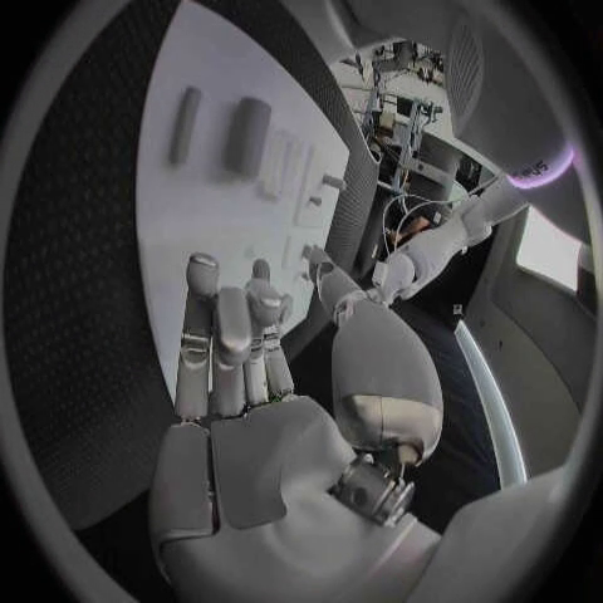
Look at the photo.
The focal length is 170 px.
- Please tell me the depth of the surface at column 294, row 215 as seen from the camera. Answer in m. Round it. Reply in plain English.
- The distance from the camera to the surface at column 294, row 215 is 0.26 m.
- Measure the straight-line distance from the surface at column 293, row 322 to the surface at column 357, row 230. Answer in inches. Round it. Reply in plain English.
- The actual distance between the surface at column 293, row 322 and the surface at column 357, row 230 is close to 16 in.
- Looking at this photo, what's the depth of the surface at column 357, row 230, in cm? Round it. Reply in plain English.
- The surface at column 357, row 230 appears at a camera distance of 63 cm.
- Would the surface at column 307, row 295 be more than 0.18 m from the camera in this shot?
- yes
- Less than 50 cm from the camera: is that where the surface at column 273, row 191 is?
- yes
